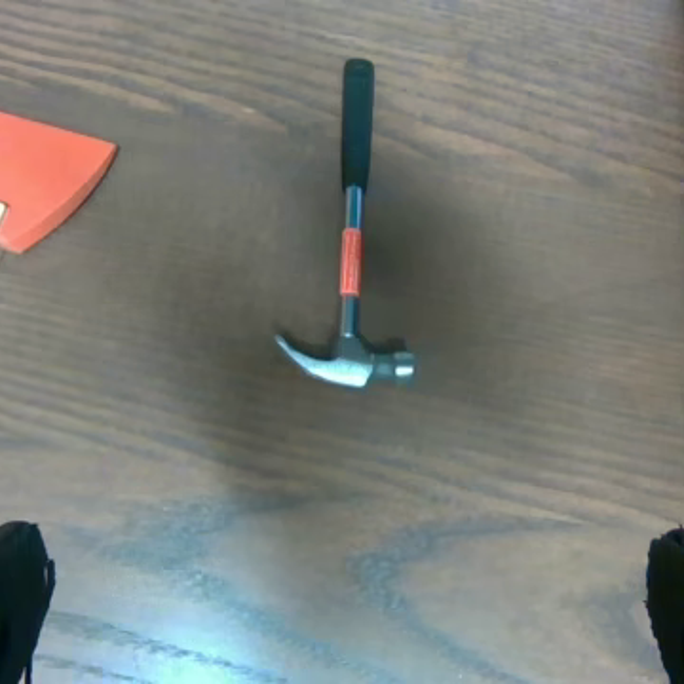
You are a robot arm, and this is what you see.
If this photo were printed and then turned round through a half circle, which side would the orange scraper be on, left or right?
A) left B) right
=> B
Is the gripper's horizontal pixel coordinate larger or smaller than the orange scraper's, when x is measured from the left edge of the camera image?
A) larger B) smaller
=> A
